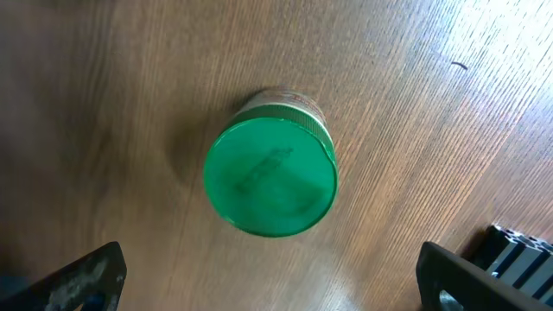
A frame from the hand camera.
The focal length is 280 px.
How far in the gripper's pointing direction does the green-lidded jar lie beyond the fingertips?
4.7 cm.

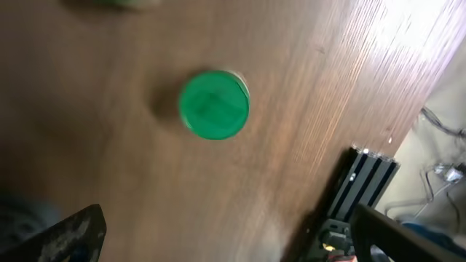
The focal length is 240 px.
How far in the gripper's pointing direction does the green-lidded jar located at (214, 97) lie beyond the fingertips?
14.0 cm.

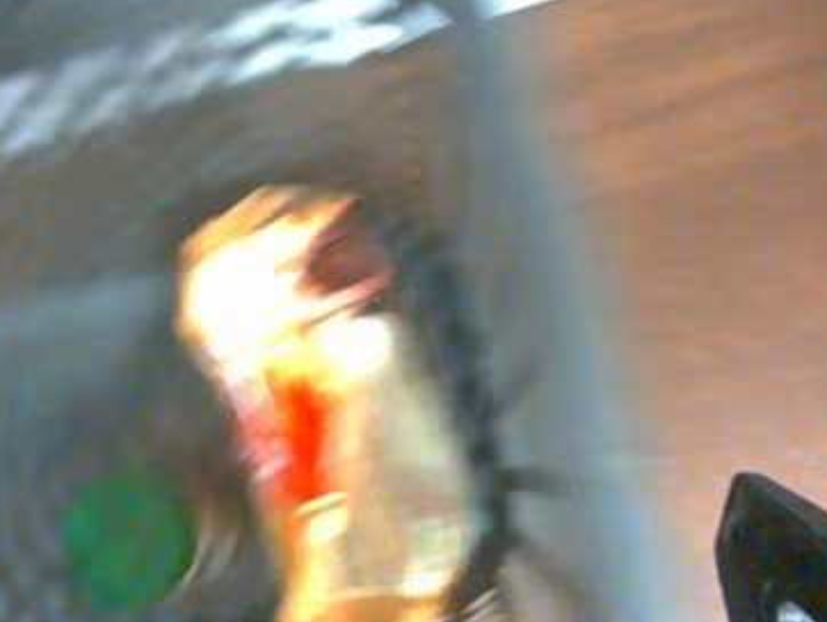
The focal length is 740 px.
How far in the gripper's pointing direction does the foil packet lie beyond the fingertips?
22.2 cm.

